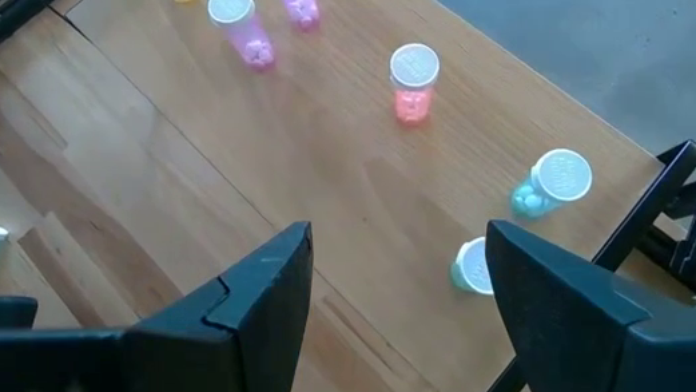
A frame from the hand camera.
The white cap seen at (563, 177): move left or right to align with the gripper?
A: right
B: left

B

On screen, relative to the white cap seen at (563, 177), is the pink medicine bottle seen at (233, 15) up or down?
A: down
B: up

B

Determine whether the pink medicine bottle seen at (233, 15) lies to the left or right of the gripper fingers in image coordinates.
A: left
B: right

A

